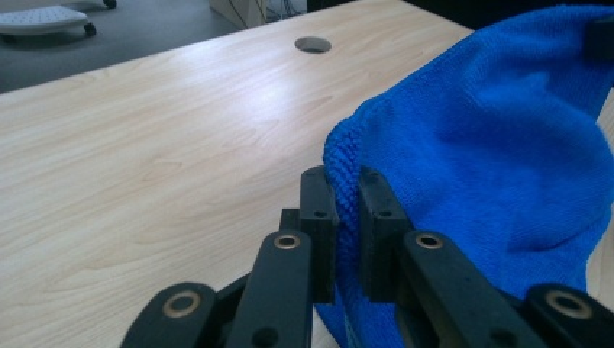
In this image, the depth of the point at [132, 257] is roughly 0.203 m.
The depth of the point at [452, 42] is 0.456 m.
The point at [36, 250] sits 0.202 m from the camera.
